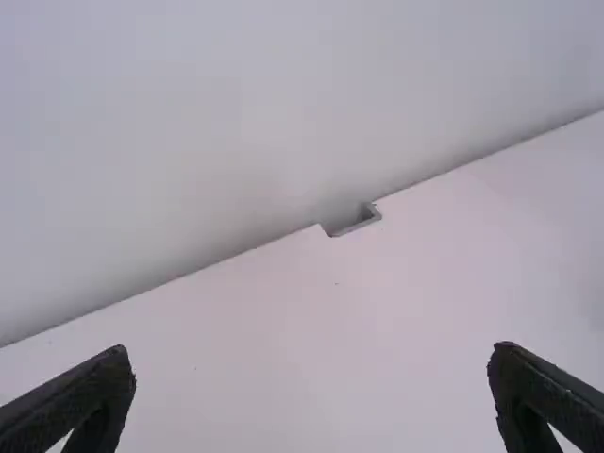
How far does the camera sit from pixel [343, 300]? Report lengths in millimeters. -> 344mm
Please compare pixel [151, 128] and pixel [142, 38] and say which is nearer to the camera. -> Pixel [142, 38]
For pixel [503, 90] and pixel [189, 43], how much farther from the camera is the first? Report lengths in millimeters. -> 148mm
